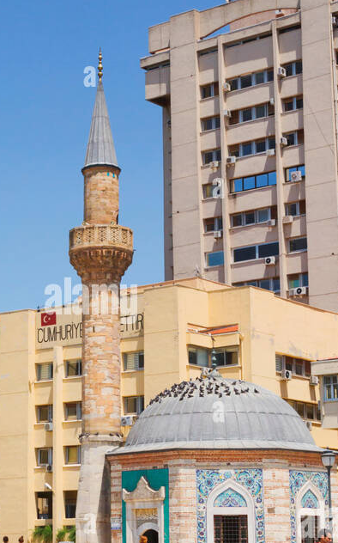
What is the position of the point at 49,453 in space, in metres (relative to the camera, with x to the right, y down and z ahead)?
(-6.54, 9.94, 58.76)

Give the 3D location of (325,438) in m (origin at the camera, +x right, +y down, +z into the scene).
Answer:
(7.98, 8.52, 55.63)

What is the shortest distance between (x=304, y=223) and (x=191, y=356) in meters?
12.0

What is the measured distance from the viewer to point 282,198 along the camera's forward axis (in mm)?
62068

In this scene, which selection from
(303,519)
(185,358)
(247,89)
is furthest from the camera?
(247,89)

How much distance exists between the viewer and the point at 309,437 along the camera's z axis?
4029 cm

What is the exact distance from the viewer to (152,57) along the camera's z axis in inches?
2713

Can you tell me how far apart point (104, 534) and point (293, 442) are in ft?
28.9

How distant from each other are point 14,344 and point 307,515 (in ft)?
89.0

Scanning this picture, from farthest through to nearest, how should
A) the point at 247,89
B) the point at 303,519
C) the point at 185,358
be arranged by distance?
the point at 247,89
the point at 185,358
the point at 303,519

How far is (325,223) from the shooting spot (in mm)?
59604

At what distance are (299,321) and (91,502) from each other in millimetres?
16980

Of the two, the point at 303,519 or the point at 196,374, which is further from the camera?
the point at 196,374

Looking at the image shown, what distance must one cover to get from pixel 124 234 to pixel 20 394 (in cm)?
2040

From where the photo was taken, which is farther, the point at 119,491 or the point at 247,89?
the point at 247,89

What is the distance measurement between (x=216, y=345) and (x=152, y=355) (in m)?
3.18

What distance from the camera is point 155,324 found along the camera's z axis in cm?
5328

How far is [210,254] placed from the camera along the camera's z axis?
2568 inches

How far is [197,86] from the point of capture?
2606 inches

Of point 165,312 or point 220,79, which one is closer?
point 165,312

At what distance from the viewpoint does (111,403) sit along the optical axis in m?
42.5

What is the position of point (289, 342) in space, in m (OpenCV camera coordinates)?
(5.91, 3.50, 53.79)

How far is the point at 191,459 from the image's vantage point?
1447 inches
